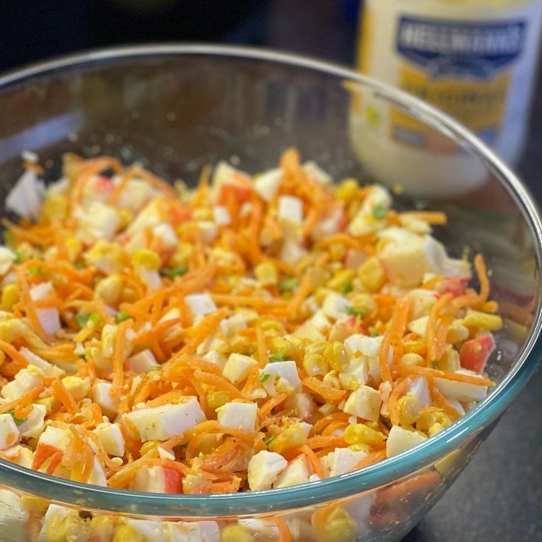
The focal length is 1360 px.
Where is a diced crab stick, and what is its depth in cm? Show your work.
Location: (166, 418)
Edges: (134, 425), (202, 411)
Size in the image = sqrt((202 - 134)**2 + (425 - 411)**2) = 69 px
Physical size ~ 2.3 cm
Distance from the camera = focal length * physical size / size in the image = 1360 * 2.3 / 69 = 45.3 cm
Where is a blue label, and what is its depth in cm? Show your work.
Location: (460, 45)
Edges: (396, 44), (521, 46)
Size in the image = sqrt((521 - 396)**2 + (46 - 44)**2) = 125 px
Physical size ~ 5.6 cm
Distance from the camera = focal length * physical size / size in the image = 1360 * 5.6 / 125 = 60.9 cm
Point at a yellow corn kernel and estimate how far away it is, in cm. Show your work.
Location: (483, 321)
Edges: (464, 318), (502, 324)
Size in the image = sqrt((502 - 464)**2 + (324 - 318)**2) = 38 px
Physical size ~ 1.4 cm
Distance from the camera = focal length * physical size / size in the image = 1360 * 1.4 / 38 = 50.1 cm
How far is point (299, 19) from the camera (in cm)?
79.6
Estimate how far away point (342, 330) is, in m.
0.491
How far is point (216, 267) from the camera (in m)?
0.537
